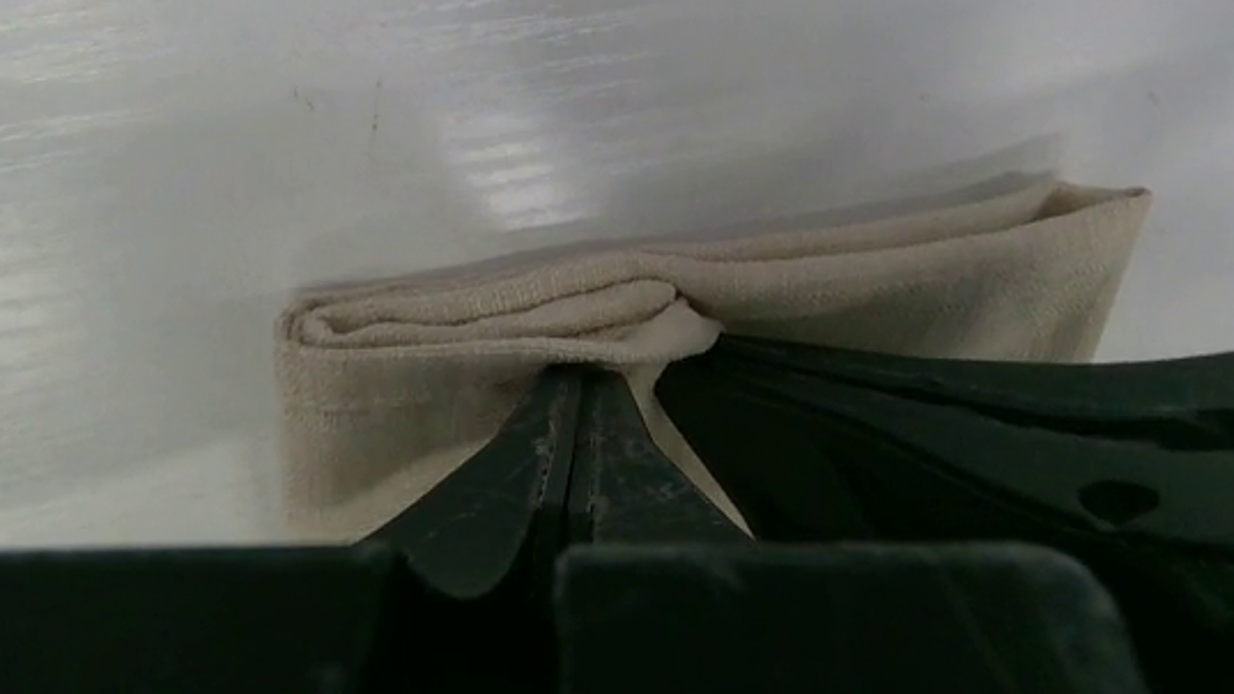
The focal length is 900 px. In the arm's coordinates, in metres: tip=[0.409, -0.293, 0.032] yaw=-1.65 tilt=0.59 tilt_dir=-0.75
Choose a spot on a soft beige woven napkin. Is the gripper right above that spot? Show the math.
Soft beige woven napkin: pixel (400, 375)
Going straight down, the gripper lands at: (558, 345)
Gap right in the picture ~ -0.029 m
Gap up in the picture ~ 0.007 m (as if seen from straight overhead; perspective puts the point's pixel below the landing spot)
Picture right, in the arm's axes = (cos(yaw), sin(yaw)) = (cos(-1.65), sin(-1.65)) = (-0.079, -0.997)
Picture up, in the arm's axes = (-sin(yaw), cos(yaw)) = (0.997, -0.079)
Move = gap right * picture right + gap up * picture up = -0.029 * (-0.079, -0.997) + 0.007 * (0.997, -0.079) = (0.009, 0.028) m
New position = tip + move = (0.409, -0.293) + (0.009, 0.028) = (0.418, -0.265) m
Length of the move = sqrt(0.009**2 + 0.028**2) = 0.029 m
Lined up (within 0.02 m)? 0.029 >= 0.02, so no
